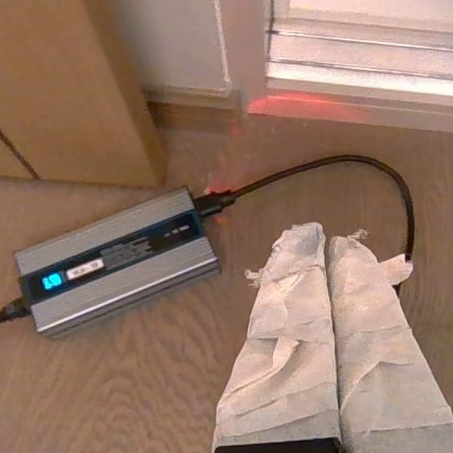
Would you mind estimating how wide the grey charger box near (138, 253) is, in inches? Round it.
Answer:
4 in.
